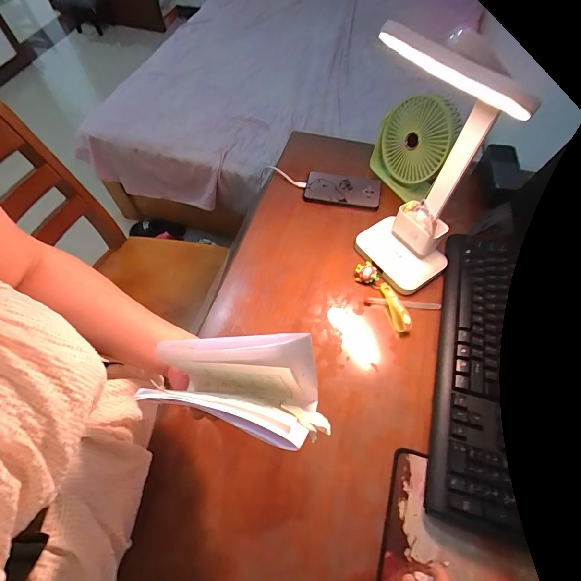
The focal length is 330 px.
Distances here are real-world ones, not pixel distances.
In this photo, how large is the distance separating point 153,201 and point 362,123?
3.250 ft

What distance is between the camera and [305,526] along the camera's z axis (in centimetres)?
40.8

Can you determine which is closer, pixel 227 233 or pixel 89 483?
pixel 89 483

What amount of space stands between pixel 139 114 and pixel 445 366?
1587 mm

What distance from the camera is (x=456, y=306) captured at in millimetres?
524

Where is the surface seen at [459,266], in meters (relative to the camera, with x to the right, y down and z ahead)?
(0.287, -0.040, 0.558)

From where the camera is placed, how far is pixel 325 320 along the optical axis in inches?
21.44

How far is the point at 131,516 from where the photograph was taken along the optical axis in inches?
13.84

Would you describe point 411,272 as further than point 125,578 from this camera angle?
Yes

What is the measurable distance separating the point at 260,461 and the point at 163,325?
230 mm

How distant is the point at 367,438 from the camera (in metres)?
0.446

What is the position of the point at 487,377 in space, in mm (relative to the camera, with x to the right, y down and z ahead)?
(274, 121, 455)

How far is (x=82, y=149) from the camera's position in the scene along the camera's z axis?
1393mm

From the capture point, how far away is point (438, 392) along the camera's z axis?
46.1 cm

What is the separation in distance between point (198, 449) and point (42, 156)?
0.844 meters

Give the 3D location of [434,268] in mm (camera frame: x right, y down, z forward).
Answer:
(243, -37, 552)

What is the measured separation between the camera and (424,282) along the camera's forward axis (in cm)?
55.2

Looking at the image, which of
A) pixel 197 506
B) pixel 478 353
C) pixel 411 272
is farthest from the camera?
pixel 411 272

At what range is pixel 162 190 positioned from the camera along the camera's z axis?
1.420m

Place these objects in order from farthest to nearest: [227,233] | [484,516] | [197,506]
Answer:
[227,233]
[197,506]
[484,516]

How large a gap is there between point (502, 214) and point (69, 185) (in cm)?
105.2

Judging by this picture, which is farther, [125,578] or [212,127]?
[212,127]

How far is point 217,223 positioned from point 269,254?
0.919 meters
